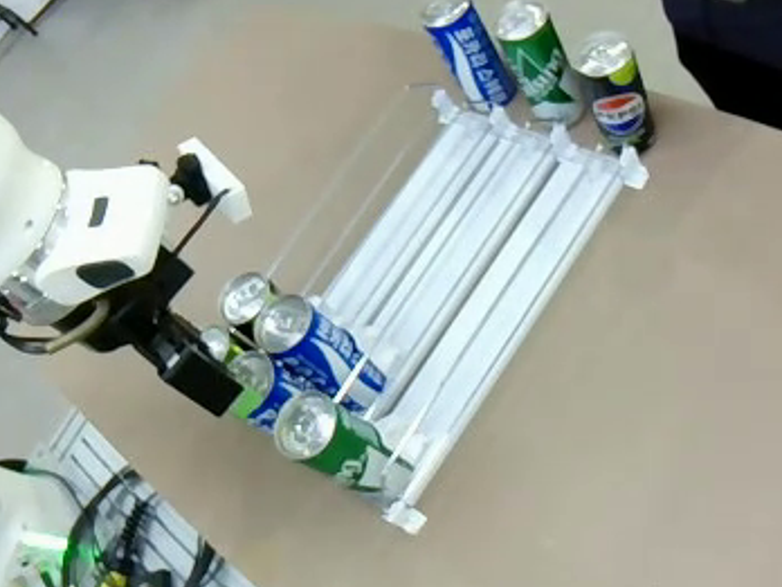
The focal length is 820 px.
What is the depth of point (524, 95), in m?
0.735
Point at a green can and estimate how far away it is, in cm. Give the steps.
Location: (320, 435)
Edge pixels: (330, 474), (360, 416)
Apparent size = sqrt((360 - 330)^2 + (474 - 416)^2) = 65 px
Actual size ≈ 4.8 cm
Depth = focal length * actual size / apparent size = 820 * 4.8 / 65 = 60.6 cm
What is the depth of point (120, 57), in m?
2.992
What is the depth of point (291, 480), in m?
0.741
